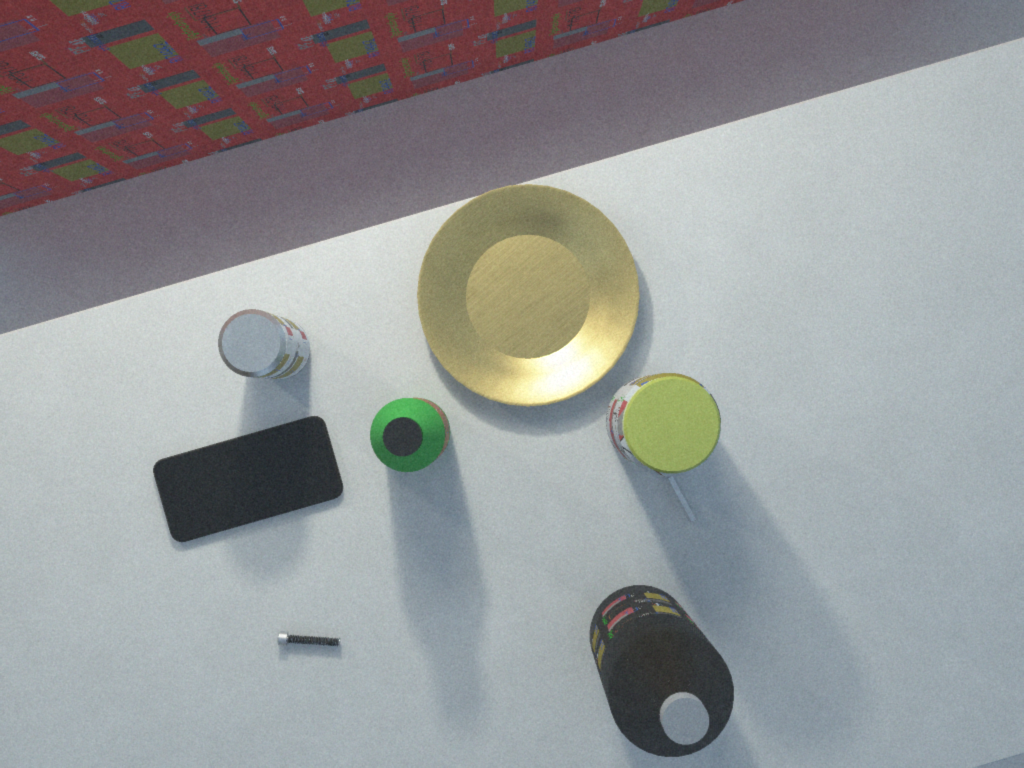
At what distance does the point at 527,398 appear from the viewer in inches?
45.63

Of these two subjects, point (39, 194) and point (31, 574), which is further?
point (39, 194)

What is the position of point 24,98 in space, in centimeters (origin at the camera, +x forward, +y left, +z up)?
(149.2, 53.7, 31.4)

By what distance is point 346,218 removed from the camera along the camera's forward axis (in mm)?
1996

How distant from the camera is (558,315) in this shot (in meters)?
1.178

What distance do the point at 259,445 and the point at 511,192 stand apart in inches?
12.12

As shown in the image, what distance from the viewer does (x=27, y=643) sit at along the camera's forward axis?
117.9 centimetres

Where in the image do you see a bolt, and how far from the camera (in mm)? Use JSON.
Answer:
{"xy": [307, 640], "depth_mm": 1170}

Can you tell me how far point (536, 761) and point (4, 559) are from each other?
0.495 metres

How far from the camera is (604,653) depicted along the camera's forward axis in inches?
40.26

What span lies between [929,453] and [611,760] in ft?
1.263

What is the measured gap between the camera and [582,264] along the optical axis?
117.8 centimetres

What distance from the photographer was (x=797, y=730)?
1.179 meters

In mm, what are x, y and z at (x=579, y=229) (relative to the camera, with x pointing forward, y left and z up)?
(1170, -58, 133)

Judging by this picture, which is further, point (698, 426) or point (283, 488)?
point (283, 488)

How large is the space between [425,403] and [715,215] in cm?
31.4

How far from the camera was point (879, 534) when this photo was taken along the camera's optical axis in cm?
118.0

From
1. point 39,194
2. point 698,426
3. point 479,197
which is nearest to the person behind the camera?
point 698,426
